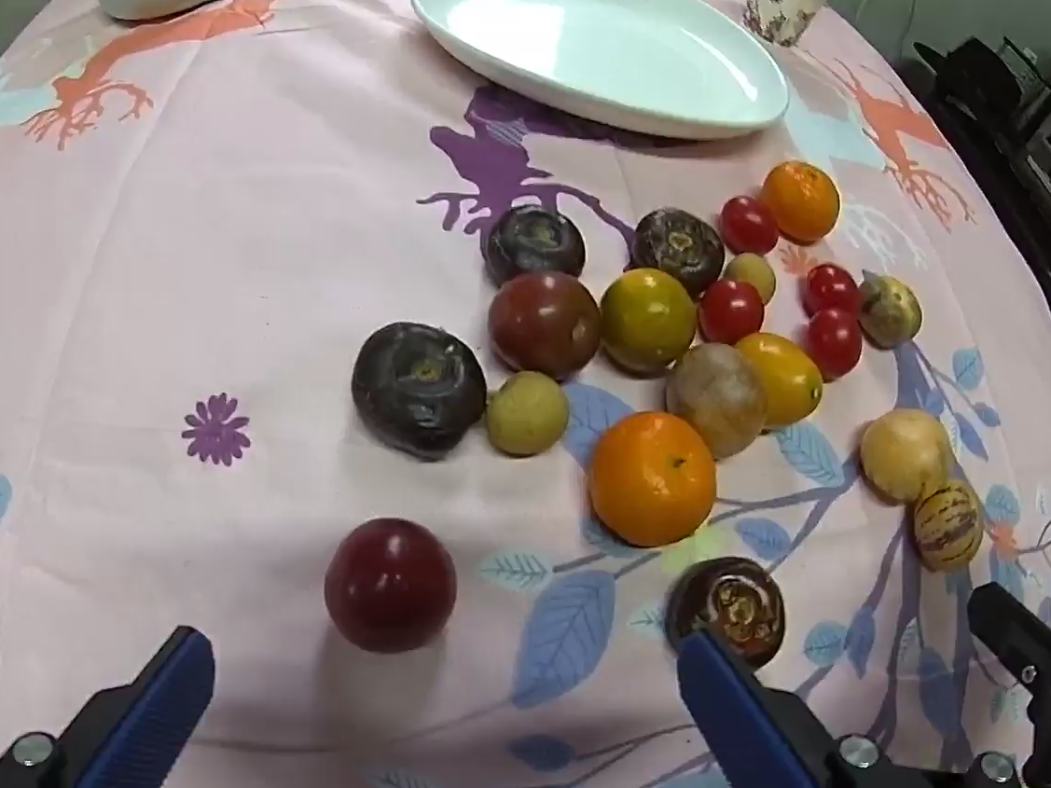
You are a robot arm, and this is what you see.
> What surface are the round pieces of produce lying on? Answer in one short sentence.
They are lying on a table covered with a pink patterned cloth.
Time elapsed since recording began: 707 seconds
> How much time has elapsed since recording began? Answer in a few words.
707 seconds
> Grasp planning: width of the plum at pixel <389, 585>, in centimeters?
3.8 cm
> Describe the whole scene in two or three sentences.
Many small round fruits and vegetables in orange, red, yellow, green and dark brown or black are scattered in front of a gripper with blue-lined fingers. They rest on a pink cloth printed with leaves, branches and other designs. An empty pale oval dish sits at the back.
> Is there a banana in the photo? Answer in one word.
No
